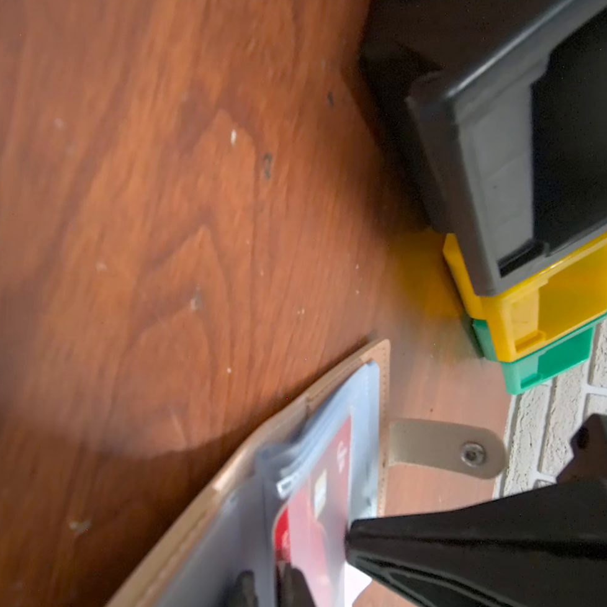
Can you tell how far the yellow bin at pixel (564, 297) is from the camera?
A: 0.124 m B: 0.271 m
B
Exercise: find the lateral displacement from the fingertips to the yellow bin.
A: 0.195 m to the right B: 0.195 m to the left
A
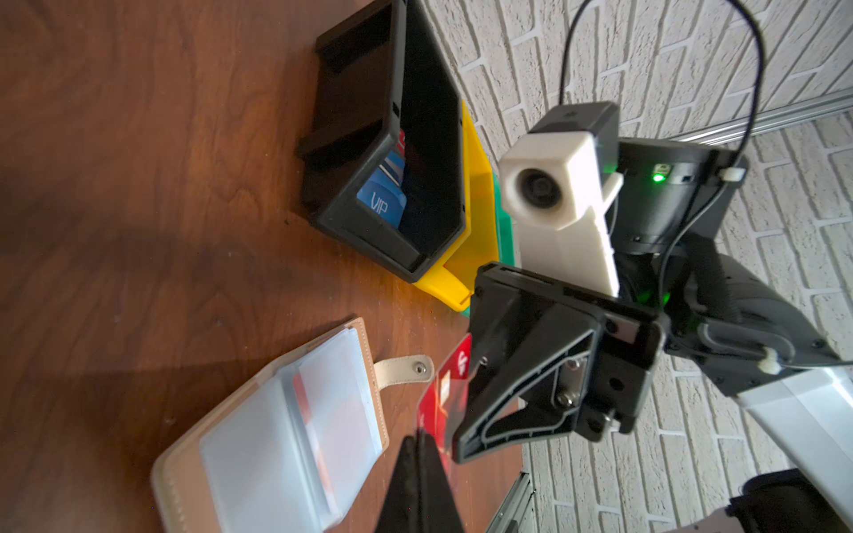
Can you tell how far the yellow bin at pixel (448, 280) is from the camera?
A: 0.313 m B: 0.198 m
A
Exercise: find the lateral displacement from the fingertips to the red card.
0.007 m to the right
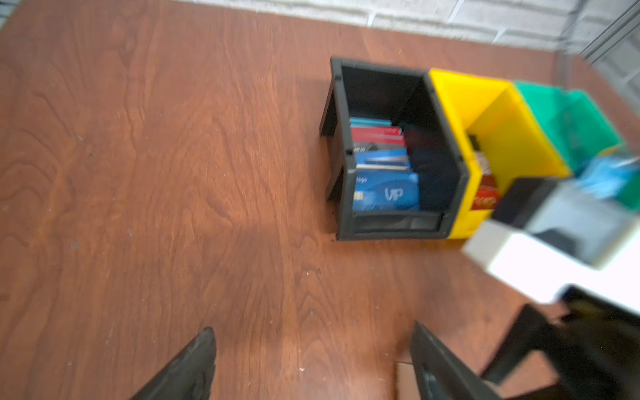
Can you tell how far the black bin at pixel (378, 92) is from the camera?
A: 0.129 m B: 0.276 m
B
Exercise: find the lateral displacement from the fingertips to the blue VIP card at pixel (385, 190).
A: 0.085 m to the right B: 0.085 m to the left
A
